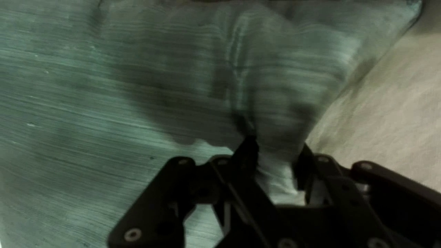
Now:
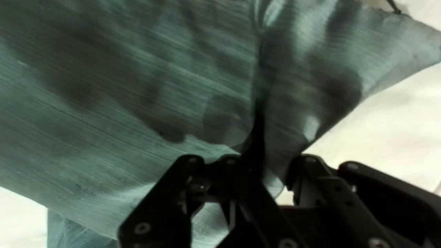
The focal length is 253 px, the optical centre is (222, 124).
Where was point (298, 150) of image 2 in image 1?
on the gripper
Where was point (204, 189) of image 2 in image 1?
on the gripper
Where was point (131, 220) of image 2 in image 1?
on the gripper
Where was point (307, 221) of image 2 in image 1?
on the gripper
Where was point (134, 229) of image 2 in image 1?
on the gripper
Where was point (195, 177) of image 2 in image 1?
on the gripper
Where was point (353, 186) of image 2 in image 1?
on the gripper
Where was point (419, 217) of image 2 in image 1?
on the gripper
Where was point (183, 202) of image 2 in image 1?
on the gripper
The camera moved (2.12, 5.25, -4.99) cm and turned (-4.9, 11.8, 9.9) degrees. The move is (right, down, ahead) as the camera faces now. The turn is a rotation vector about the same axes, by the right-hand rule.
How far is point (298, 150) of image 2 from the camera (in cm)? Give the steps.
Same point in image 1: it moves with the camera, so can't triangulate
Depth ≈ 13.4 cm
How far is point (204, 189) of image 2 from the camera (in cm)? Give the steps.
Same point in image 1: it moves with the camera, so can't triangulate
Depth ≈ 10.6 cm
